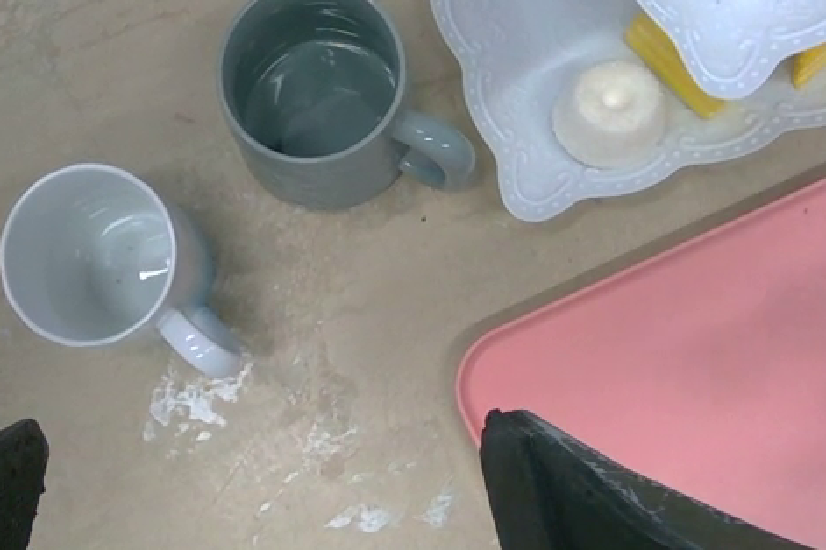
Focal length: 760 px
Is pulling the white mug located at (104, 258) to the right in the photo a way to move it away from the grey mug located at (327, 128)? no
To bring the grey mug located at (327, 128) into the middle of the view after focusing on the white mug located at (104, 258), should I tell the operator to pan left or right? right
